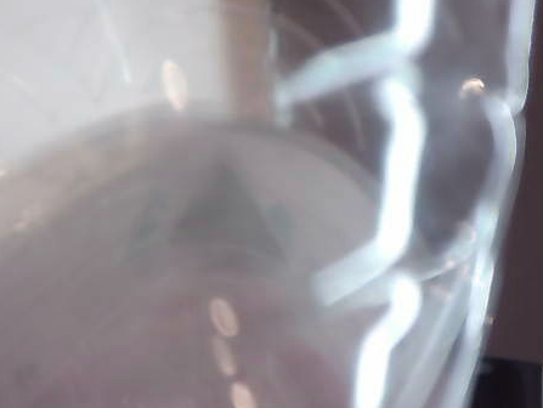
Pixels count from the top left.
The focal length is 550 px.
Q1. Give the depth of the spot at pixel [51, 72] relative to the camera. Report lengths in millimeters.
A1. 332

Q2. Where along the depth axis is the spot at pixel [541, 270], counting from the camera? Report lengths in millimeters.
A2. 452

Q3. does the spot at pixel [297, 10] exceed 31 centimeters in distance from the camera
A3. Yes

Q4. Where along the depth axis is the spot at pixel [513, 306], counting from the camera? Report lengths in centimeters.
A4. 47.0

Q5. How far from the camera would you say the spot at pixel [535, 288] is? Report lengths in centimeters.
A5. 45.9

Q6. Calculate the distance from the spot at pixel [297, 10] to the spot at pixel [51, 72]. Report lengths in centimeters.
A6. 26.9

